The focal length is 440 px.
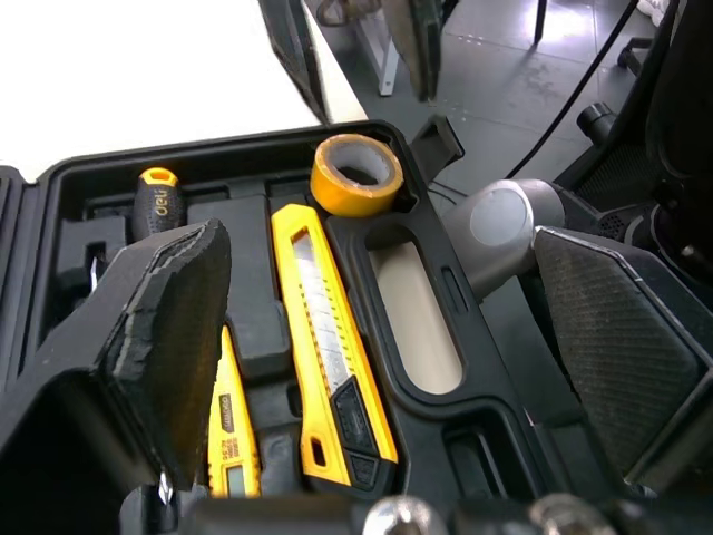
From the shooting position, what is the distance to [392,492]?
168 millimetres

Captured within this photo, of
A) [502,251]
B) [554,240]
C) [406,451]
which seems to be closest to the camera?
[554,240]

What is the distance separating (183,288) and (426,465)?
0.445 feet

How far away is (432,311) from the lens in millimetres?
216

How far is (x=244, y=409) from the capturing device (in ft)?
0.60

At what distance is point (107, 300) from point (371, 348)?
14.8 cm

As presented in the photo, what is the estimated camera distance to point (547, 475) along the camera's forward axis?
16.5cm

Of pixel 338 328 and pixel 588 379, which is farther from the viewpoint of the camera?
pixel 338 328

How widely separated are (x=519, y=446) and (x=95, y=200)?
246mm

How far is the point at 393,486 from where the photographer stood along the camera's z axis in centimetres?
16.9

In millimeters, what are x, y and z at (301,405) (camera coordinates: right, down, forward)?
(-23, 61, 189)

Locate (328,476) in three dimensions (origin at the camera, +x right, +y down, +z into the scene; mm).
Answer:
(-11, 82, 169)

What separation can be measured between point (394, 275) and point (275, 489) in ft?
0.37

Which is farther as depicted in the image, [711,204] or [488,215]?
[488,215]

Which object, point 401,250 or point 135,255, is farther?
point 401,250

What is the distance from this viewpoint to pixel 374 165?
24.5cm

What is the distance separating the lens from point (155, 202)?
0.744ft

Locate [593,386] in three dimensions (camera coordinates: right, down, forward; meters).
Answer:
(0.042, 0.022, 0.077)

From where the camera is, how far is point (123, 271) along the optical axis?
2.58 inches

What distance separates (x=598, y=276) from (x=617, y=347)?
0.01 m

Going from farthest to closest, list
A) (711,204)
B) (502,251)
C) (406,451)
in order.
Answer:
(502,251), (711,204), (406,451)

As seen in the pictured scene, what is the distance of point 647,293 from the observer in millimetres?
66

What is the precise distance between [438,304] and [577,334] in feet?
0.44
